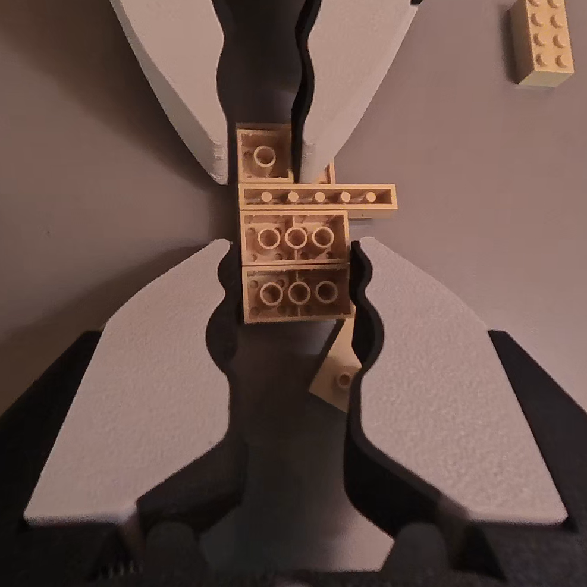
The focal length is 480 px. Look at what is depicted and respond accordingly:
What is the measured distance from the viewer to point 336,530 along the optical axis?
0.477ft

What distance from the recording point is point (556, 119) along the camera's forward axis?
0.583ft

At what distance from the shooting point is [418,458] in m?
0.070

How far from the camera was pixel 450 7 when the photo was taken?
0.578ft

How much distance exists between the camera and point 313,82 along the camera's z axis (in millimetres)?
118

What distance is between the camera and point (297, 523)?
144 millimetres

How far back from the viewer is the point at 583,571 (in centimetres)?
5.8

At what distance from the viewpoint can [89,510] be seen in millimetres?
64

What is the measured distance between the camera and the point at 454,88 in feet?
0.565
